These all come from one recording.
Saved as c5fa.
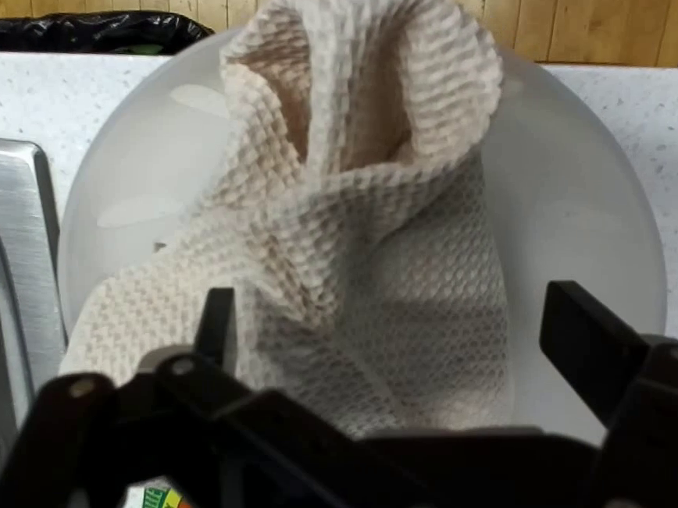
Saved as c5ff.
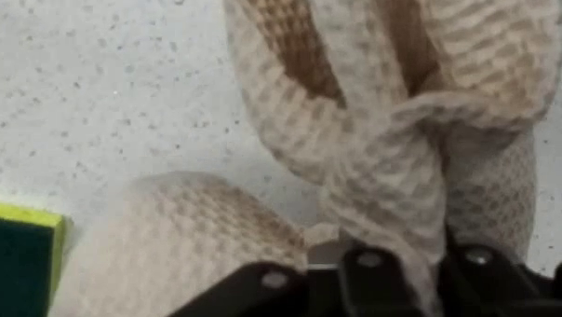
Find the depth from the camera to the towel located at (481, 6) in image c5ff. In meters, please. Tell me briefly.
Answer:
Close to 0.147 metres.
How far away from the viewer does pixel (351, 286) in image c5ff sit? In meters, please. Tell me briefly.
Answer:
Somewhere near 0.120 metres.
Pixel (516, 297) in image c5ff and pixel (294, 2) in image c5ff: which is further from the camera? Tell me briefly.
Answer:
It would be pixel (294, 2) in image c5ff.
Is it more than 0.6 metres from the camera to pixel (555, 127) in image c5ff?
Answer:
No
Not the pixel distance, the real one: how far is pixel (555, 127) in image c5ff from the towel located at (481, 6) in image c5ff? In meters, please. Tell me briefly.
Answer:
Roughly 0.150 metres.
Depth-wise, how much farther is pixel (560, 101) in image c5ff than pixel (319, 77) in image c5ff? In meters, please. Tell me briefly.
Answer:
0.115 metres, approximately.
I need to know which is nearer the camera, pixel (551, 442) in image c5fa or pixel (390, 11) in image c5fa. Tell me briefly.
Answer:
Pixel (551, 442) in image c5fa is in front.
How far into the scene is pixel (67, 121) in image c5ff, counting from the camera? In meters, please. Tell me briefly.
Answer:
Roughly 0.283 metres.
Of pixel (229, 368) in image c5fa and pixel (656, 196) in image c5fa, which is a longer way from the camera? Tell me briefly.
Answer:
It's pixel (656, 196) in image c5fa.
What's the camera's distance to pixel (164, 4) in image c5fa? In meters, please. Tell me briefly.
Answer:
About 1.044 metres from the camera.
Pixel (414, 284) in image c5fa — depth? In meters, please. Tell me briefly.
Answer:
Estimated at 0.184 metres.
